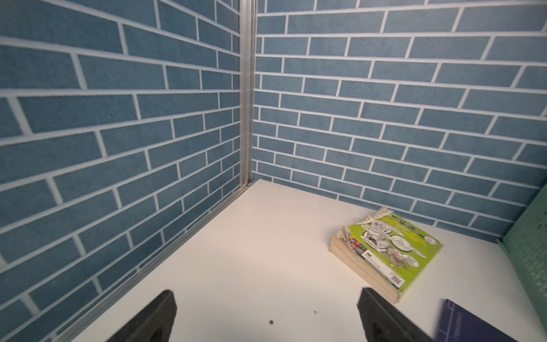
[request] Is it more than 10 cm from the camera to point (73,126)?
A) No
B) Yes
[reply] B)
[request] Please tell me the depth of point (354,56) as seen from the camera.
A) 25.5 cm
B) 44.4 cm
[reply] B)
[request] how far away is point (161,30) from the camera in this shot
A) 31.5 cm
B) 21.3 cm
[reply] A)
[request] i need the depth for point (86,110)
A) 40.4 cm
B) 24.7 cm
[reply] B)
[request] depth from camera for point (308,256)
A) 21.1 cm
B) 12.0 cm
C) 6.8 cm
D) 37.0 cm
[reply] D)
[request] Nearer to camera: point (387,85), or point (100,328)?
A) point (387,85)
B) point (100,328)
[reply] B)
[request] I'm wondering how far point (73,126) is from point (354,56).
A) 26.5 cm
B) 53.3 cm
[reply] B)
